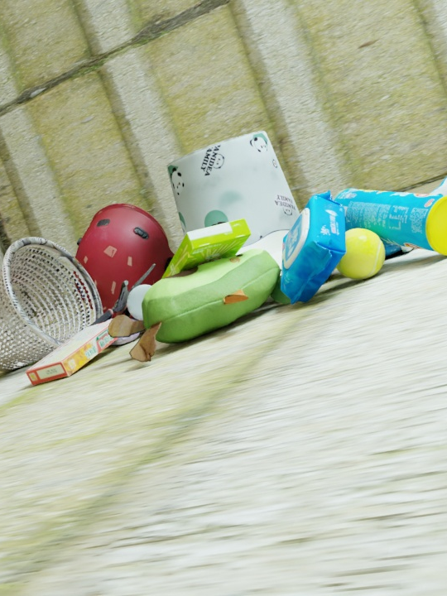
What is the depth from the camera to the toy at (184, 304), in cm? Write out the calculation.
Edge pixels: (110, 335), (275, 260)
Real size across the view ≈ 23.3 cm
Size in pixels = √((275 - 110)² + (335 - 260)²) = 181 px
Focal length ≈ 760 px
Distance = focal length · real size / size in pixels = 760 · 23.3 / 181 = 97.8 cm
